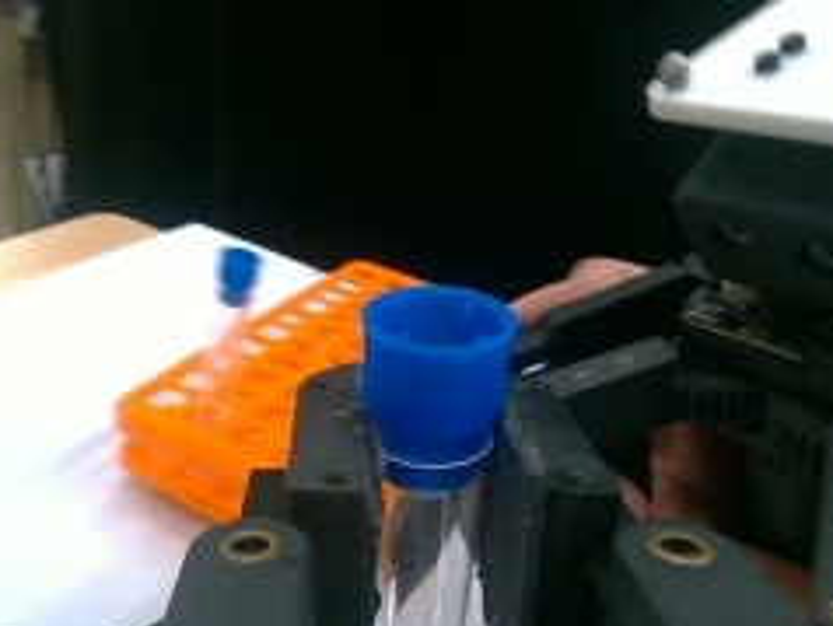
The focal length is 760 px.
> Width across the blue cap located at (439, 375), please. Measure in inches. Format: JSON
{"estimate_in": 0.7}
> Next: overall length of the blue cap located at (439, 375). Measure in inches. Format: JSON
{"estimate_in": 1.1}
